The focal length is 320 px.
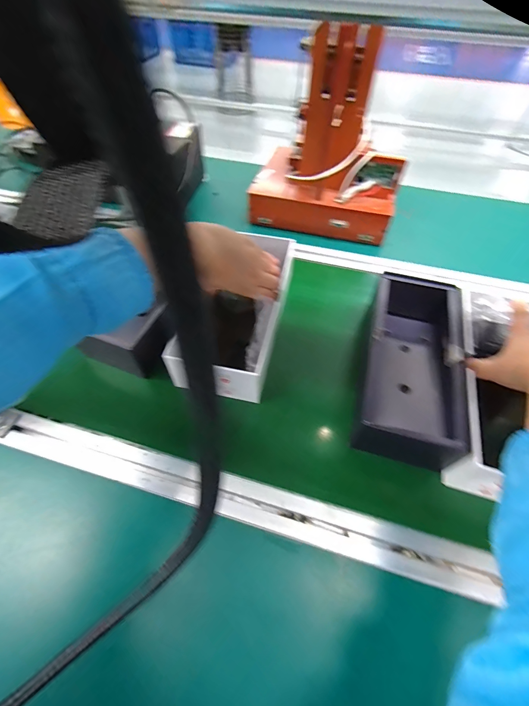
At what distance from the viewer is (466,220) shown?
987 mm

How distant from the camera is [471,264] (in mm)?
1036

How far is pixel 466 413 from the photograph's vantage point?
1.160 ft

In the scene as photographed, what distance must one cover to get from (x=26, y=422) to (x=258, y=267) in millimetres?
355

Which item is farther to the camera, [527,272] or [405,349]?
[527,272]

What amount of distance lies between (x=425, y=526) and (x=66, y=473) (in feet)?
1.411

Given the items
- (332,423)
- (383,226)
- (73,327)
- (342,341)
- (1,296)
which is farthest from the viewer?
(383,226)

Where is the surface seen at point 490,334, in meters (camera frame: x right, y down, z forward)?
(0.320, -0.027, 0.456)

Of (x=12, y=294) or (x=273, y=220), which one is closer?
(x=12, y=294)

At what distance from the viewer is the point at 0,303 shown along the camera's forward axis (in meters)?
0.181

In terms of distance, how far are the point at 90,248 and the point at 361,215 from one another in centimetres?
50.0

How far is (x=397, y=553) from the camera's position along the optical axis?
336 millimetres

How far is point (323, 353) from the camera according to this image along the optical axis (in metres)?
0.503

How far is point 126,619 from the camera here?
1.017 feet

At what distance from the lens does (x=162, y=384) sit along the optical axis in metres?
0.444

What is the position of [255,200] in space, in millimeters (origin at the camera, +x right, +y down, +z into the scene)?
(-16, -290, 608)

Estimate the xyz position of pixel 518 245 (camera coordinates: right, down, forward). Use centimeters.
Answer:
(77.5, -32.7, 98.1)

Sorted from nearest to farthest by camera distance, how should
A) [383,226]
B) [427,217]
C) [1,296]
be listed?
[1,296]
[383,226]
[427,217]

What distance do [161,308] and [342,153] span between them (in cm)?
41.5

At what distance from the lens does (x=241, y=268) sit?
407 millimetres

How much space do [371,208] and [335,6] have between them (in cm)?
27.3

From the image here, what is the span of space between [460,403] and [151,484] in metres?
0.359

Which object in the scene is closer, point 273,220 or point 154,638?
point 154,638
